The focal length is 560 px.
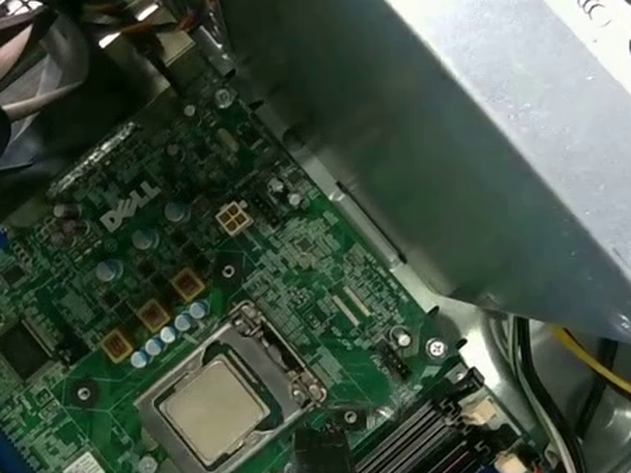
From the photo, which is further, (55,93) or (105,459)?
(105,459)

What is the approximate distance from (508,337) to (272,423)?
98mm

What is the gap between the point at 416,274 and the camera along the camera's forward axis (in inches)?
9.29

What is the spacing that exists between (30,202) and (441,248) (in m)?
0.161

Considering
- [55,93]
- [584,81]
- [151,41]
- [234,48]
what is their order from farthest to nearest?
[234,48], [151,41], [55,93], [584,81]

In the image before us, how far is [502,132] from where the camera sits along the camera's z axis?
0.086 m

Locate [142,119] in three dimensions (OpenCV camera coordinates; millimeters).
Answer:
(-72, -48, 223)

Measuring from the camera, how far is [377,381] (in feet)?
0.738

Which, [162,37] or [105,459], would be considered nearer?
[162,37]

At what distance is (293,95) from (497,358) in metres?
0.138

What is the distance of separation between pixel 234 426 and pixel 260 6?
0.154m

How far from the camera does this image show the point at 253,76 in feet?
0.720

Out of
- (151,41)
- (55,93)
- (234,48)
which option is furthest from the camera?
(234,48)

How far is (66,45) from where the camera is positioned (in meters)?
0.146

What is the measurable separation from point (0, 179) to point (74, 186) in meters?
0.056

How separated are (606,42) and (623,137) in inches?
0.59

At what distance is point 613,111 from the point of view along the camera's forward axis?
0.283 feet

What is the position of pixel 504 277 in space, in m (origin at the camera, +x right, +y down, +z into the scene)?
(0.046, 0.010, 0.138)

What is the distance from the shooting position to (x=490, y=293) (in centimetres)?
16.0

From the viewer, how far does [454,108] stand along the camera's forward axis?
0.093m

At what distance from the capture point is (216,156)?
0.737ft

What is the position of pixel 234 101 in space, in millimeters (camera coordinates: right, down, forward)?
(-34, -56, 226)

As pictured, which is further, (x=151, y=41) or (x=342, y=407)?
(x=342, y=407)
